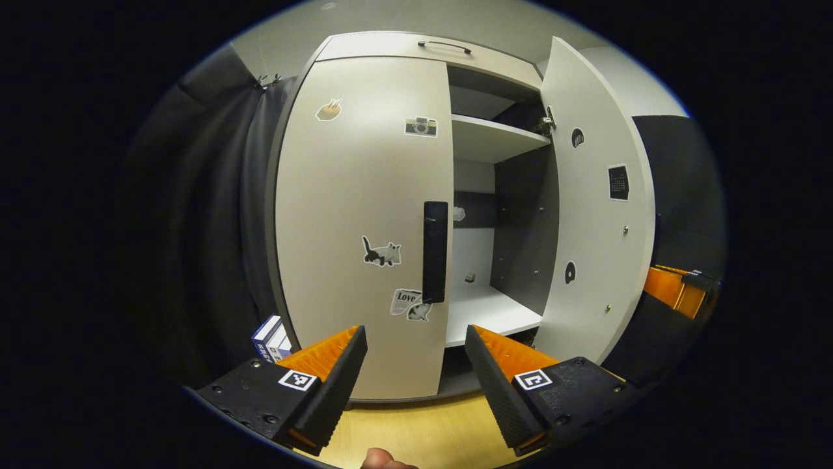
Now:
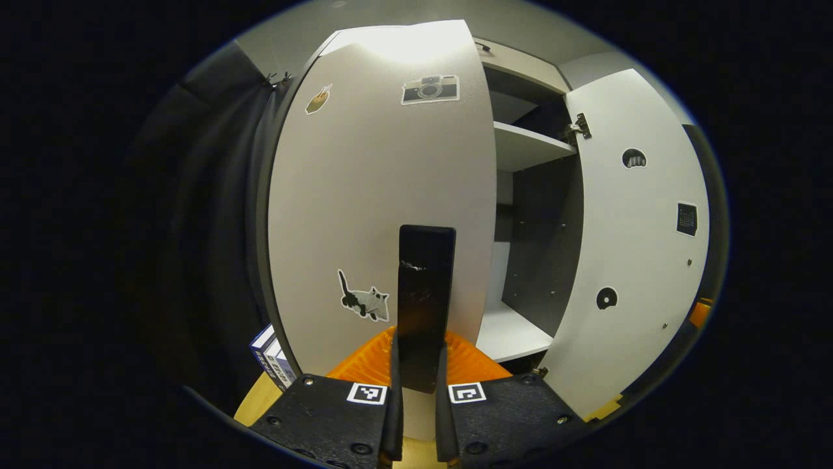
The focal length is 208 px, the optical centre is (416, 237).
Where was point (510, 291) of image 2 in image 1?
[497, 274]
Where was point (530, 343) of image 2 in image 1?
[518, 321]
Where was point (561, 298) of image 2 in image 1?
[545, 276]
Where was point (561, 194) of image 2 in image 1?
[537, 181]
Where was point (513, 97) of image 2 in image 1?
[493, 95]
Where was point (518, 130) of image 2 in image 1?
[497, 125]
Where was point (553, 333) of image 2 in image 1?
[541, 311]
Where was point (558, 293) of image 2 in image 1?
[541, 272]
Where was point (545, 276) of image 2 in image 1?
[527, 257]
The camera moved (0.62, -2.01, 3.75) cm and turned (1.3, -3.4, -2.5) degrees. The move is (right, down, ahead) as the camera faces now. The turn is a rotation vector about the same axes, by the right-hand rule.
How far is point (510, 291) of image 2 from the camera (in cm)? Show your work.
In image 1: (497, 274)
Lens distortion: too large to triangulate
Estimated depth: about 51.9 cm
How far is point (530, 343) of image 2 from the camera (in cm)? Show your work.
In image 1: (518, 321)
Lens distortion: too large to triangulate
Estimated depth: about 33.8 cm
